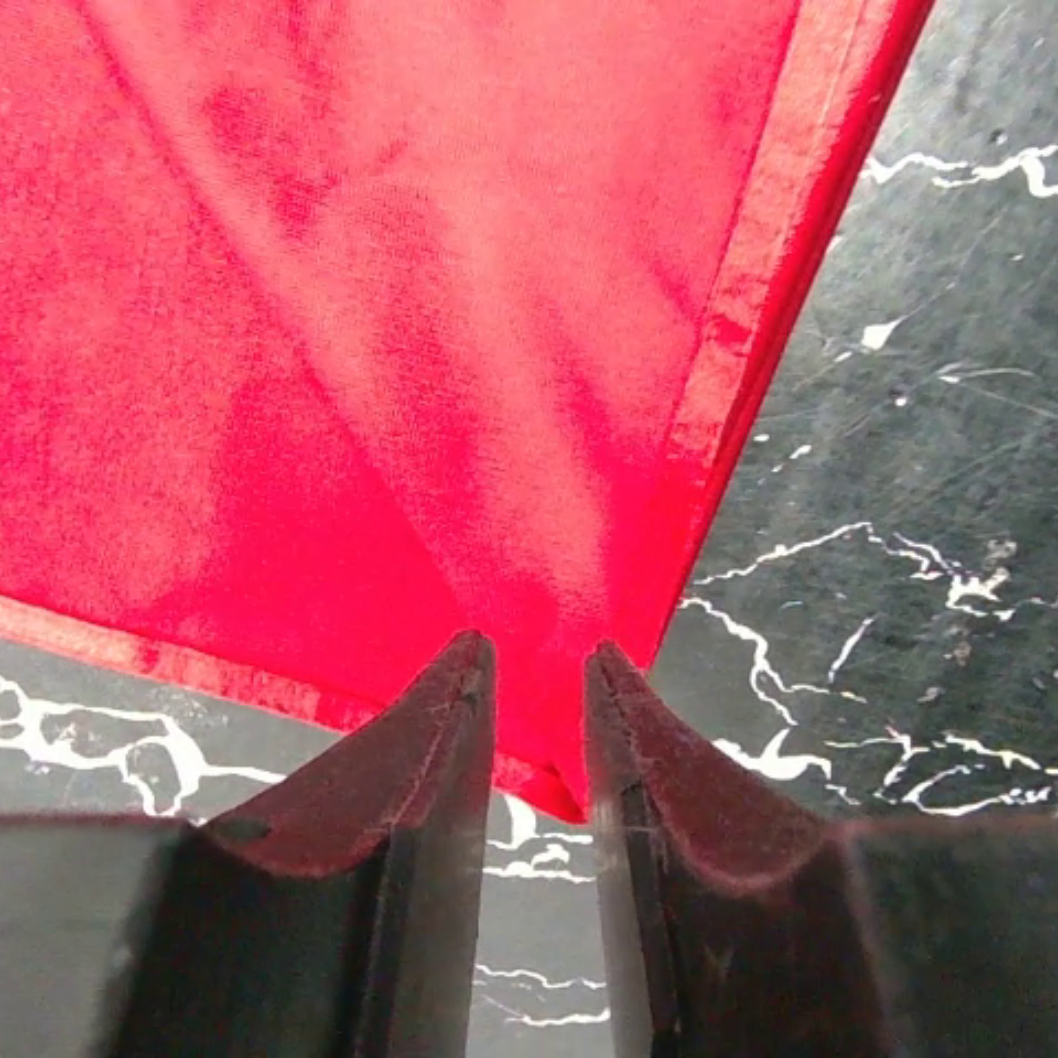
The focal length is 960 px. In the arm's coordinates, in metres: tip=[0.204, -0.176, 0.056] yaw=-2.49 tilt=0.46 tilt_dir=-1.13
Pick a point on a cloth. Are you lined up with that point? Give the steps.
Cloth: pixel (212, 325)
Spot straight below the gripper: (516, 550)
Offset right in the image ≈ -0.052 m
Offset up in the image ≈ 0.044 m
Image right, in the arm's axes = (cos(yaw), sin(yaw)) = (cos(-2.49), sin(-2.49)) = (-0.795, -0.606)
Image up, in the arm's axes = (-sin(yaw), cos(yaw)) = (0.606, -0.795)
Move = offset right × image right + offset up × image up = -0.052 × (-0.795, -0.606) + 0.044 × (0.606, -0.795) = (0.068, -0.003) m
Goal = tip + move = (0.204, -0.176) + (0.068, -0.003) = (0.272, -0.179) m
Length of the move = √(0.068² + (-0.003)²) = 0.068 m
Lined up (within 0.02 m)? 0.068 ≥ 0.02, so no
